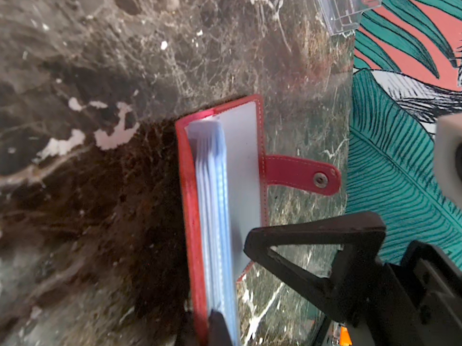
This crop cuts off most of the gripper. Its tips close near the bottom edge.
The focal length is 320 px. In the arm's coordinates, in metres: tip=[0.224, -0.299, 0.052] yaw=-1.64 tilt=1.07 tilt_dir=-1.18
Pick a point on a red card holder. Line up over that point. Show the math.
Red card holder: pixel (256, 169)
Spot straight below the gripper: (104, 295)
Gap right in the picture ≈ 0.115 m
Gap up in the picture ≈ 0.030 m
Picture right, in the arm's axes = (cos(yaw), sin(yaw)) = (cos(-1.64), sin(-1.64)) = (-0.069, -0.998)
Picture up, in the arm's axes = (-sin(yaw), cos(yaw)) = (0.998, -0.069)
Move = gap right × picture right + gap up × picture up = 0.115 × (-0.069, -0.998) + 0.030 × (0.998, -0.069) = (0.022, -0.117) m
New position = tip + move = (0.224, -0.299) + (0.022, -0.117) = (0.246, -0.416) m
Distance to move = √(0.022² + (-0.117)²) = 0.119 m
Lined up already (within 0.02 m)? 0.119 ≥ 0.02, so no
